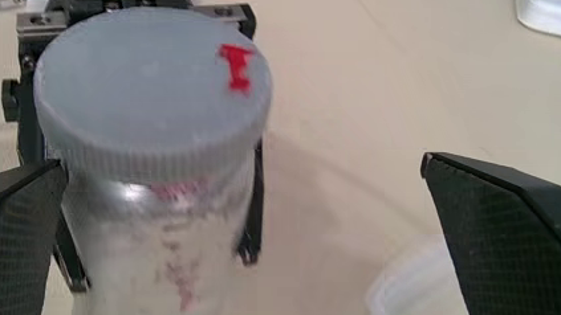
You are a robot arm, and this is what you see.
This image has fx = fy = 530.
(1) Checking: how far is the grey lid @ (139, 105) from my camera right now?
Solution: around 10.0 cm
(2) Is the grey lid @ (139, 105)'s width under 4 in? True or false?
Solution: true
